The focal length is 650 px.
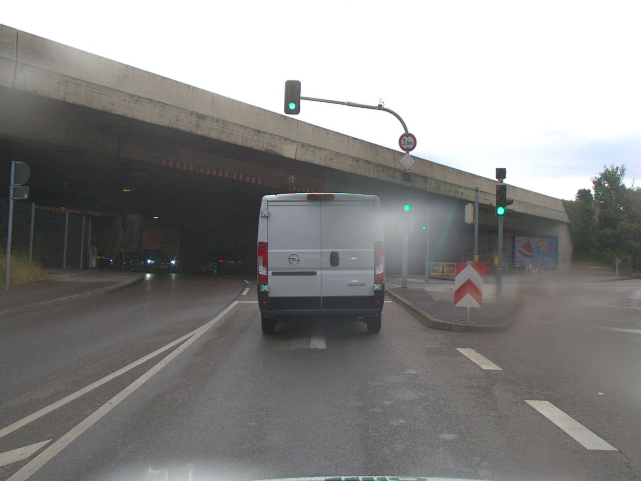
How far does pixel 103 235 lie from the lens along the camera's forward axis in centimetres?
6279

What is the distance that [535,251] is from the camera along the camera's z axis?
55886 millimetres

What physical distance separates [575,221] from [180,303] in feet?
159

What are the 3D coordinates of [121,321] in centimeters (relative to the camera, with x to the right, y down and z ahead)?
(-370, 144, 1217)

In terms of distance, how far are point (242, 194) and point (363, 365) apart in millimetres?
29869

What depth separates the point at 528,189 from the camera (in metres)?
49.5

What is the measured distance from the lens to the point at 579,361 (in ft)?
27.8

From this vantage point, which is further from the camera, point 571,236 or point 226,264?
point 571,236

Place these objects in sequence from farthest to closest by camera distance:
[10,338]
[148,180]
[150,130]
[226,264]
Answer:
[226,264] → [148,180] → [150,130] → [10,338]

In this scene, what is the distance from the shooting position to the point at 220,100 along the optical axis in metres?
26.3

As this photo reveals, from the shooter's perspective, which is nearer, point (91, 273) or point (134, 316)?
point (134, 316)

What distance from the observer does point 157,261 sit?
39768mm

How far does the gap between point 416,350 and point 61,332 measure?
5.88 metres

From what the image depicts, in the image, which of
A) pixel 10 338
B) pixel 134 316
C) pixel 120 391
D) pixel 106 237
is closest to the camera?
pixel 120 391

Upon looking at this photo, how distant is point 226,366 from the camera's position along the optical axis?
7.86 m

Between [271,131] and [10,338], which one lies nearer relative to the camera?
[10,338]

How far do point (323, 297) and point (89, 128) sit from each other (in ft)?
58.7

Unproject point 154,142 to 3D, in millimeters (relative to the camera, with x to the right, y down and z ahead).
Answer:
(-6805, -3828, 26847)

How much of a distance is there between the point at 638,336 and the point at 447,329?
11.3ft

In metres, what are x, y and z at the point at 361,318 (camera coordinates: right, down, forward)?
(0.63, 1.13, 9.87)

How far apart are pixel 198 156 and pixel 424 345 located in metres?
21.0

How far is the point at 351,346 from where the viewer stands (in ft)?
31.3

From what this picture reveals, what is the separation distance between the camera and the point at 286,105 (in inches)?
829
